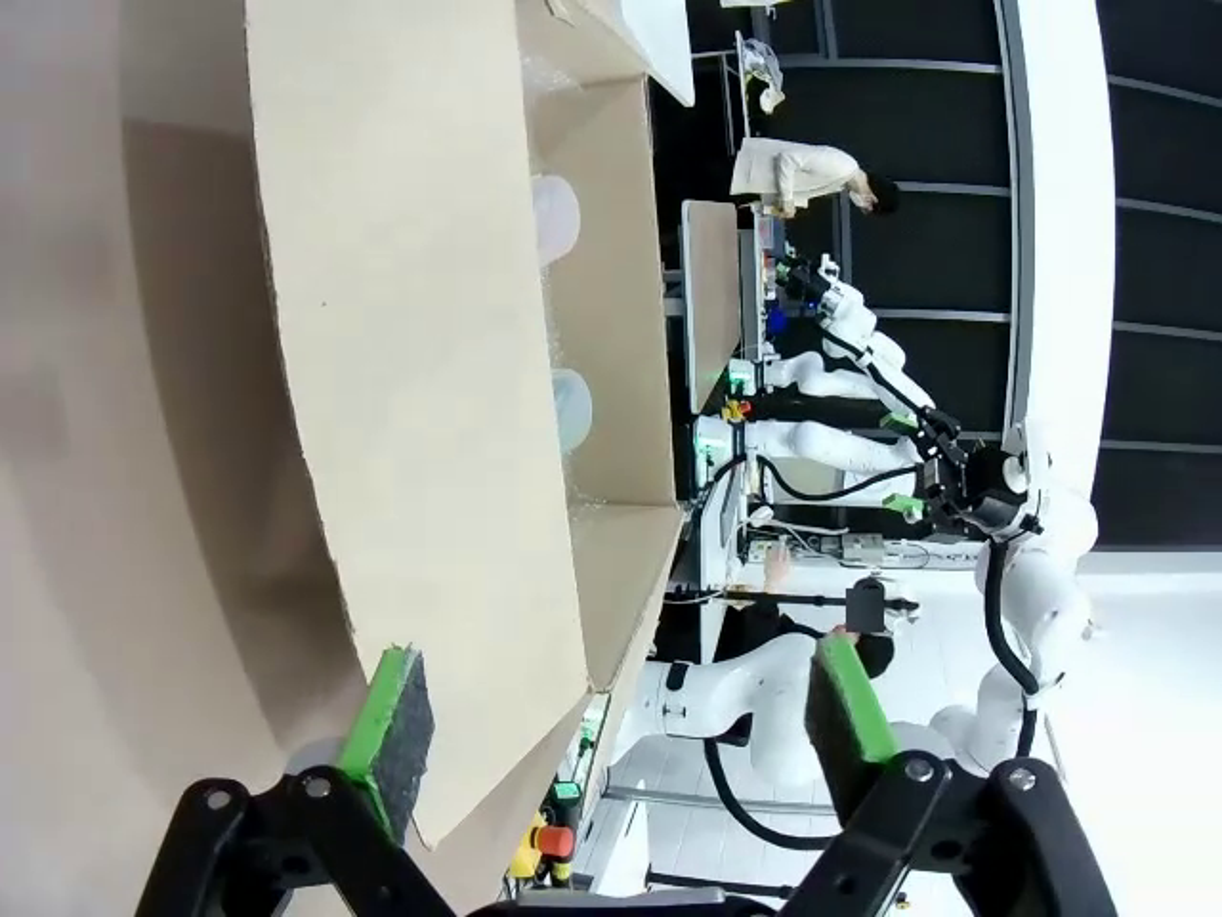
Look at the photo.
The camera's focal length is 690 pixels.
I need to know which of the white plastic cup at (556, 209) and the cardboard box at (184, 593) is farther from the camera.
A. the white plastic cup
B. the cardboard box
A. the white plastic cup
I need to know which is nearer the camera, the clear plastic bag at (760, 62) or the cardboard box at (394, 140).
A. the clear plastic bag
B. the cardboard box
B. the cardboard box
